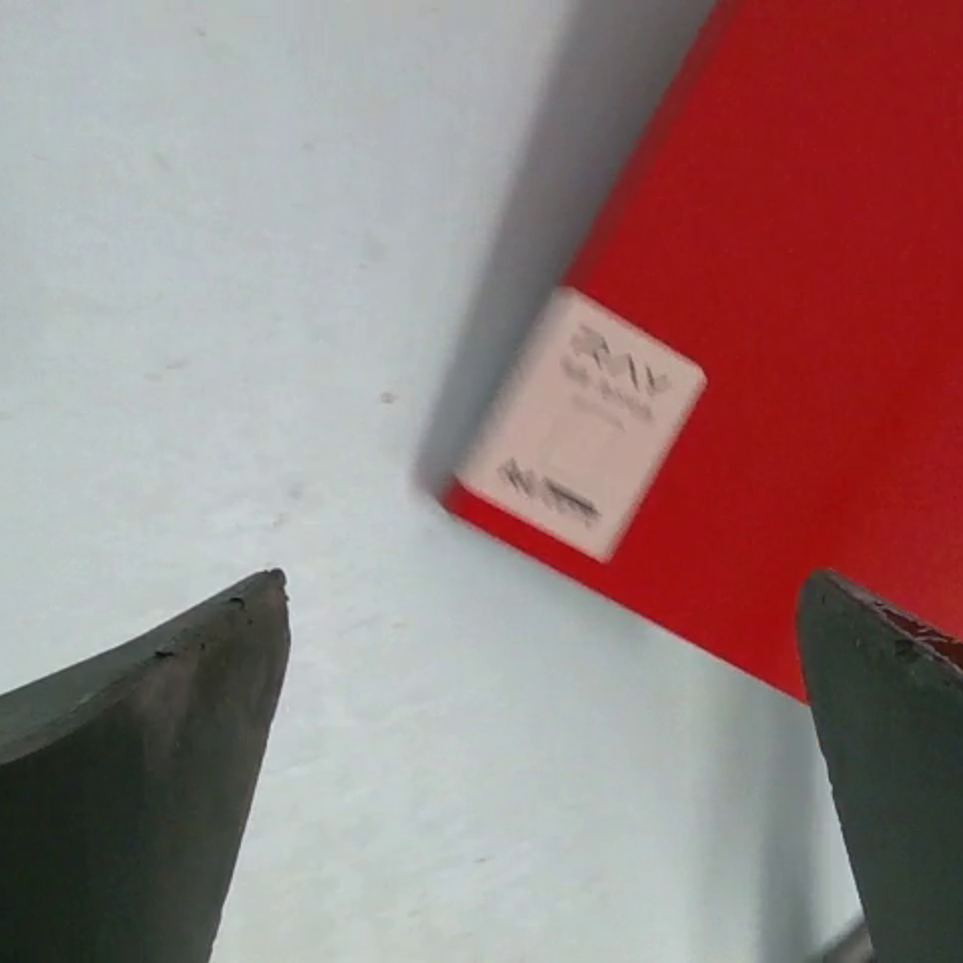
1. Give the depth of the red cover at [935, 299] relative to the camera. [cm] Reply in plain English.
It's about 32.4 cm away.
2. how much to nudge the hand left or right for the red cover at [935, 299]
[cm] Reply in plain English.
Estimate: 14.7 cm right.
